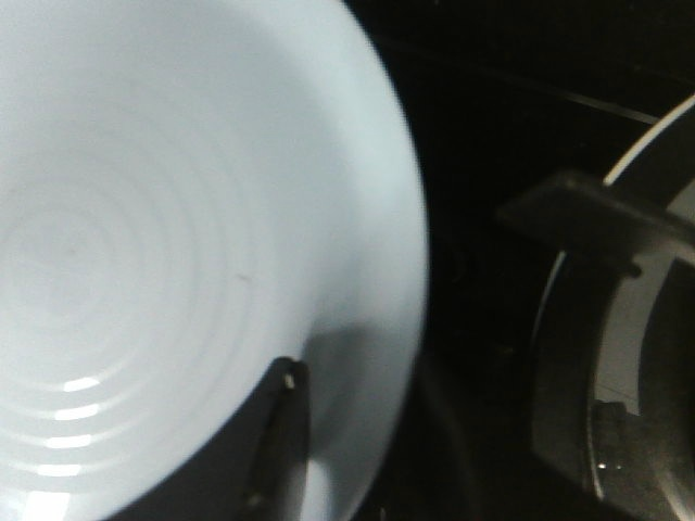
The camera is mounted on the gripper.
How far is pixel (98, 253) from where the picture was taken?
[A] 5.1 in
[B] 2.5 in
A
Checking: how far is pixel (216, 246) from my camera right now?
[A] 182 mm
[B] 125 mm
B
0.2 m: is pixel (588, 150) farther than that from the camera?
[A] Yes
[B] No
B
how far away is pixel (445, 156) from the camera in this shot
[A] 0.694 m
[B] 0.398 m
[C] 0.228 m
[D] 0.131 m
D
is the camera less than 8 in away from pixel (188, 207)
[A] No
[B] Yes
B
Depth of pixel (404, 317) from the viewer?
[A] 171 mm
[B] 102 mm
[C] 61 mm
B
